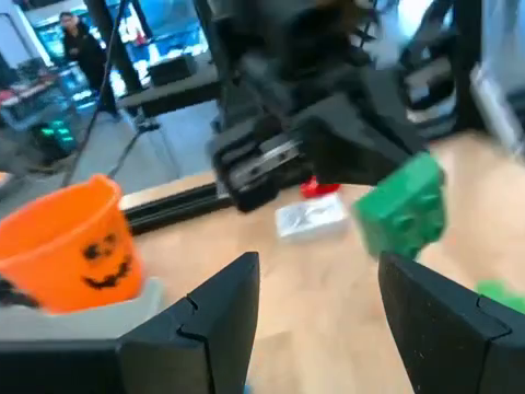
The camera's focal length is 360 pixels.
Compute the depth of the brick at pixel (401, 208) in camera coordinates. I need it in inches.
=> Close to 6 in.
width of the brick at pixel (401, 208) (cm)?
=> Somewhere near 4 cm.
